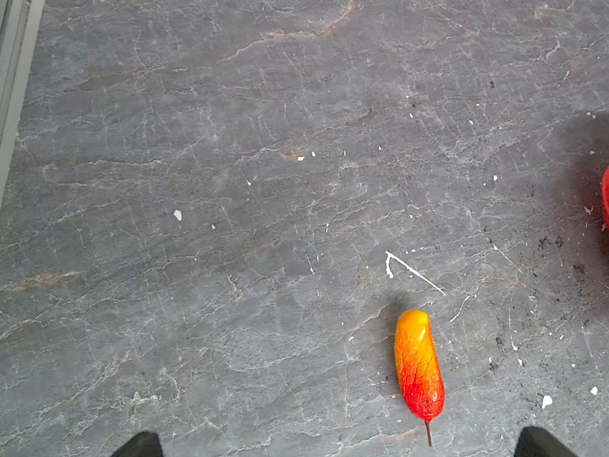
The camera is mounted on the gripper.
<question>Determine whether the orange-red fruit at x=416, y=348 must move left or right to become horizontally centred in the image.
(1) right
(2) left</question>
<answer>(2) left</answer>
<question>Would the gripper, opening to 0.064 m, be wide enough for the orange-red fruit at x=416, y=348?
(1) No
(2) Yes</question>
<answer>(2) Yes</answer>
